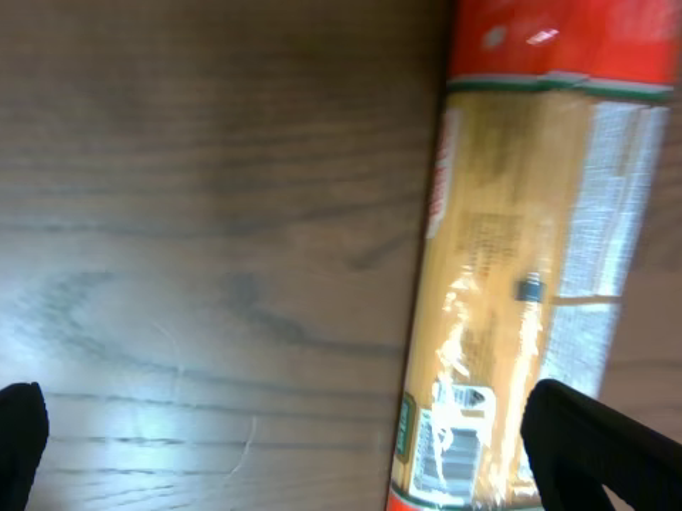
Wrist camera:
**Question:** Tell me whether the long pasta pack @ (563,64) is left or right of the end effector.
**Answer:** right

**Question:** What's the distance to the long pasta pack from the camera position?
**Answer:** 160 millimetres

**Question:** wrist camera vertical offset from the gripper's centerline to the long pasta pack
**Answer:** up by 65 millimetres

